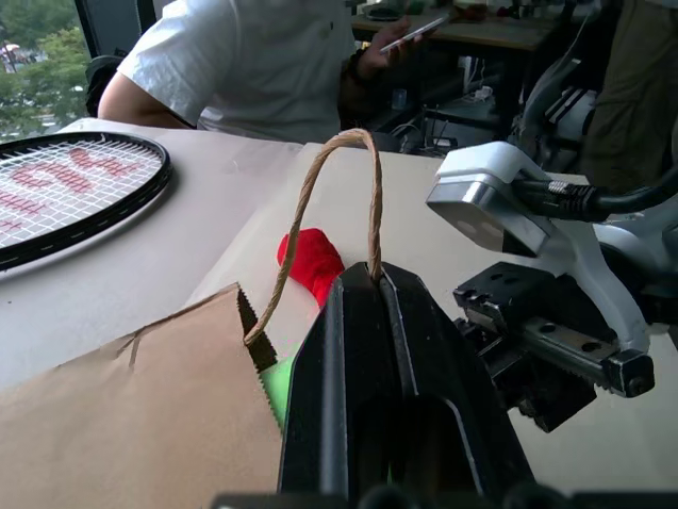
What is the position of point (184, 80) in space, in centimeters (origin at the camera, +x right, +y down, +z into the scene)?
(-24.3, -27.4, 65.8)

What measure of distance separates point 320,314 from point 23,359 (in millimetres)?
291

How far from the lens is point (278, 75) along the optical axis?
30.52 inches

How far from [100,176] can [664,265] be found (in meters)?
0.494

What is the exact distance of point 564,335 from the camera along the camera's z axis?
13.2 centimetres

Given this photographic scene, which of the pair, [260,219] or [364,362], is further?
[260,219]

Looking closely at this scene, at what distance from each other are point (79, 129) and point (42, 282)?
1.076 ft

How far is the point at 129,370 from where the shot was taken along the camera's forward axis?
0.467 ft

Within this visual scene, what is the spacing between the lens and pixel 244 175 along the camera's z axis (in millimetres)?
495

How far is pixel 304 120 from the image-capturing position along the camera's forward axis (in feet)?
2.752

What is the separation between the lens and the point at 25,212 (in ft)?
1.270

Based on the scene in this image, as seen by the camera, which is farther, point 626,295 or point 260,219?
point 260,219

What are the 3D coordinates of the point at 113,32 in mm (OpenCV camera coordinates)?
(-529, -521, 975)

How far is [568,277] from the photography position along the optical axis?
0.159m

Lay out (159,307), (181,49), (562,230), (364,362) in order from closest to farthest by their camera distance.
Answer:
(364,362) → (562,230) → (159,307) → (181,49)

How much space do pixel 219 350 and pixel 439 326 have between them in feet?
0.236

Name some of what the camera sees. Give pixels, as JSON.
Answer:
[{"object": "tan twine handle", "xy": [302, 206]}]

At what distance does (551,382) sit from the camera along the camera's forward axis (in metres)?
0.149
